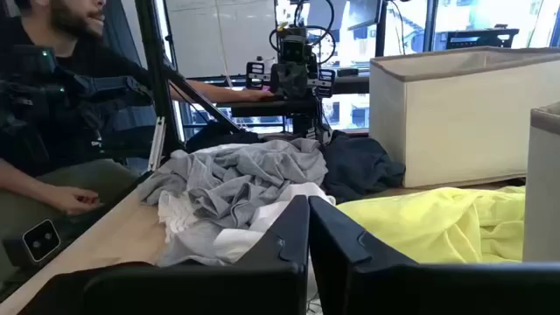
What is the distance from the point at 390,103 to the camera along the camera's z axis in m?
0.526

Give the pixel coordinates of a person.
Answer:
[52,131]

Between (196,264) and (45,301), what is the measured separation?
15.3 centimetres

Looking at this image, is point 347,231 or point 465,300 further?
point 347,231

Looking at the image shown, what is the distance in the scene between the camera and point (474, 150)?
48.7 cm

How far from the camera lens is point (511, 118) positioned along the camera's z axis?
46.1 centimetres

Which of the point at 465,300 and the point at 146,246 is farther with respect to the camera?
the point at 146,246

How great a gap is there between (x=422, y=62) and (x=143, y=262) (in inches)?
25.45

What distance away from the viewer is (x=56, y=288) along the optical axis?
0.303 metres

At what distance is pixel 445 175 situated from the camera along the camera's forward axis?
1.664 feet

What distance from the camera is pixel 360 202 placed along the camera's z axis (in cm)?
38.5

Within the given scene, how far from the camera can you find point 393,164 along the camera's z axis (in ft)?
1.577

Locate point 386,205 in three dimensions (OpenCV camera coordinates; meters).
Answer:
(0.129, 0.060, 0.359)

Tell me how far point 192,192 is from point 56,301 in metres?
0.182

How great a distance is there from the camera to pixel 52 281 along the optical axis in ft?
1.033

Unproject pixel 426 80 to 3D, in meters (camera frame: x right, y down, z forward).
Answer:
(0.224, -0.122, 0.446)

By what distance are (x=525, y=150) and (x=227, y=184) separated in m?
0.504
